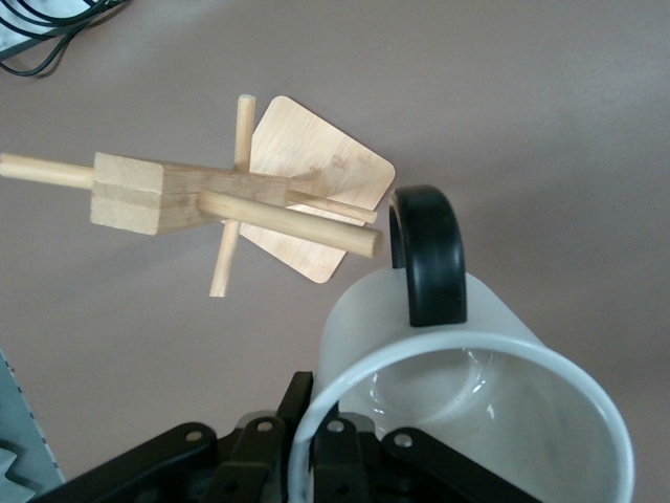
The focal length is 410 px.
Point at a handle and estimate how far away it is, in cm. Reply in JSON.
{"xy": [428, 257], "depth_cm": 11.1}
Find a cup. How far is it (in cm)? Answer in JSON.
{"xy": [491, 409], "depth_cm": 17.9}
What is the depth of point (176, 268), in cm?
50.5
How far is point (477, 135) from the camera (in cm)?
44.7
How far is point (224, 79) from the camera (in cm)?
46.4
